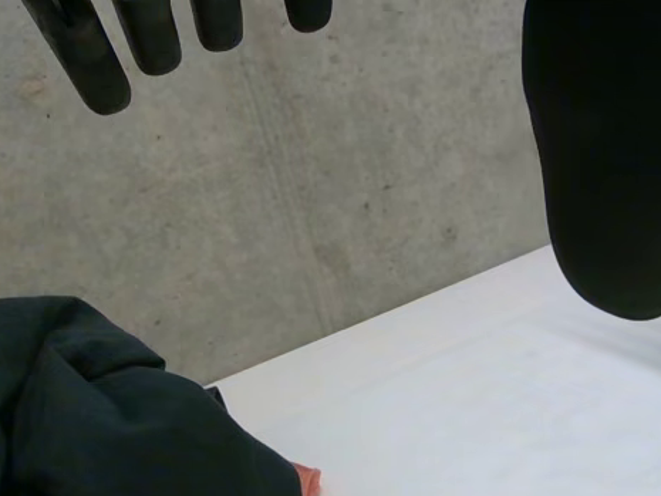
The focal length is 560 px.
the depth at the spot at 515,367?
0.547m.
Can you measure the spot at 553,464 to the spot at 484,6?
0.632m.
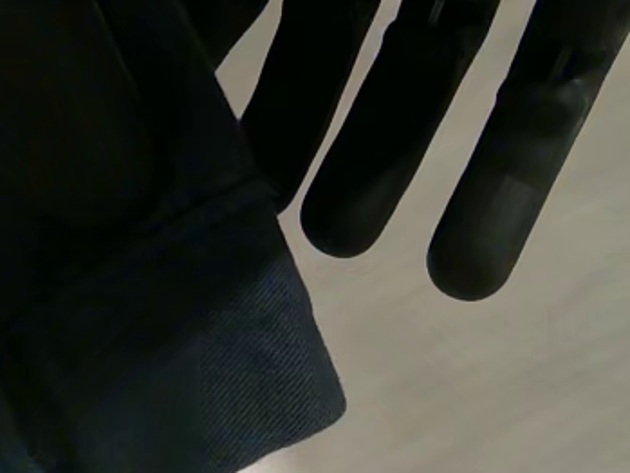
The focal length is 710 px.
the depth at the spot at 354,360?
0.619m.
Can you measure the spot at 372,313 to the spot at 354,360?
0.044m.
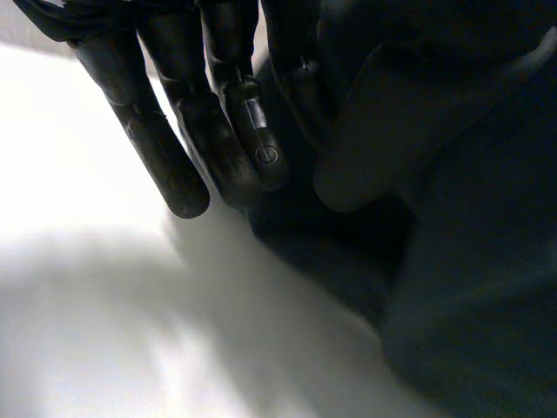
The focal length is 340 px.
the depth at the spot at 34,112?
0.319m.
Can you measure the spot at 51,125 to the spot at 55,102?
0.081m.
